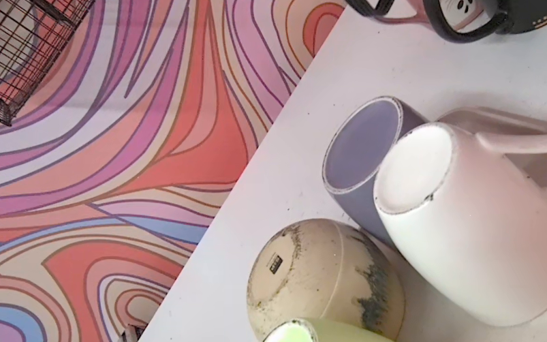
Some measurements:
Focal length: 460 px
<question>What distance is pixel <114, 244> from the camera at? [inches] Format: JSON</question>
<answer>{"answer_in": 28.8}</answer>
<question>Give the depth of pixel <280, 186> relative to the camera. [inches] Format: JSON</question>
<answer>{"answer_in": 22.9}</answer>
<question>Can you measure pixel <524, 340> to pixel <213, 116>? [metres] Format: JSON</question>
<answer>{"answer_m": 0.589}</answer>
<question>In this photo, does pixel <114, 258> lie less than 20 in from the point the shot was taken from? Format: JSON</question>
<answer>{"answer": false}</answer>
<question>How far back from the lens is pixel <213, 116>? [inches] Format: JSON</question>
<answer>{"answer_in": 29.4}</answer>
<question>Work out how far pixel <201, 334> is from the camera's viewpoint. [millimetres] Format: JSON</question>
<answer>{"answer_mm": 549}</answer>
